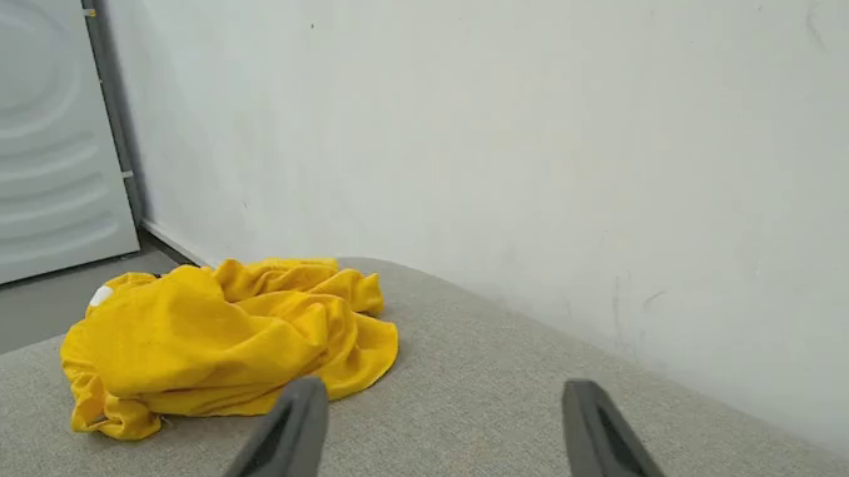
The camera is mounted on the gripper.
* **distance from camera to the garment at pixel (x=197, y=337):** 34 centimetres.
